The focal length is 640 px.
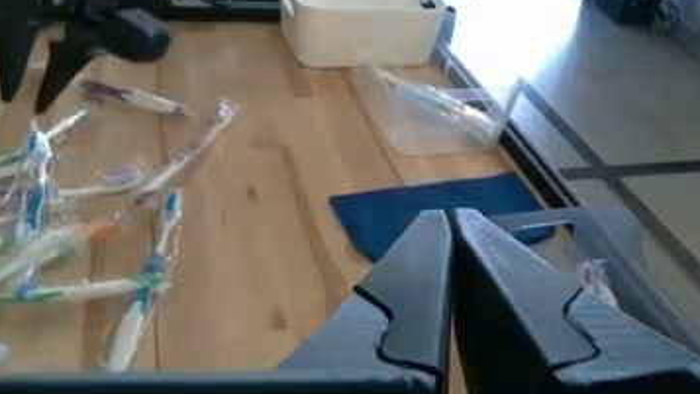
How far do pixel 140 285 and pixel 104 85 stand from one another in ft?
0.954

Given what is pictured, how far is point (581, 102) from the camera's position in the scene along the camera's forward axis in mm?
2626

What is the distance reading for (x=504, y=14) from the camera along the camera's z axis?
3.381 m

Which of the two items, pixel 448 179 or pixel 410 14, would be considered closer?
pixel 448 179

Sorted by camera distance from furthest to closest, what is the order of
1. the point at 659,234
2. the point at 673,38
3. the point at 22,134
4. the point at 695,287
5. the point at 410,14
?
1. the point at 673,38
2. the point at 659,234
3. the point at 695,287
4. the point at 410,14
5. the point at 22,134

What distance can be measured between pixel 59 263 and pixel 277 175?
195mm

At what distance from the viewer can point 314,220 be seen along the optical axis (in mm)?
555

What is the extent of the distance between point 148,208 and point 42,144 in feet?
0.368

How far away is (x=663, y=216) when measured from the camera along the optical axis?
80.60 inches

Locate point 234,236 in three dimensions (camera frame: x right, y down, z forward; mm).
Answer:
(-92, 30, 528)

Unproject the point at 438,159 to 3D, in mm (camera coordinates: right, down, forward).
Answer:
(91, -39, 649)

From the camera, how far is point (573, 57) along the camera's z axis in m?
3.010

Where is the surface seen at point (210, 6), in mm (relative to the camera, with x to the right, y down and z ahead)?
(-183, -252, 838)

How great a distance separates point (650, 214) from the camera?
2048 millimetres

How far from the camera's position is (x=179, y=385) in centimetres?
3.8

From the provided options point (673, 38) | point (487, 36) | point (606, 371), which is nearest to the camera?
point (606, 371)

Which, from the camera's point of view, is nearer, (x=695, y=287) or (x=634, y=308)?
(x=634, y=308)

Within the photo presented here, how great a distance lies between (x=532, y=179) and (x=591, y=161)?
5.796ft

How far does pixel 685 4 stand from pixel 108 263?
146.77 inches

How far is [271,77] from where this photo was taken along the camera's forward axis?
2.438 ft

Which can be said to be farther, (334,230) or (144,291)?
(334,230)

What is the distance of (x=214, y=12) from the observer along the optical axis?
842 mm

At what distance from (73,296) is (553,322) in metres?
0.442
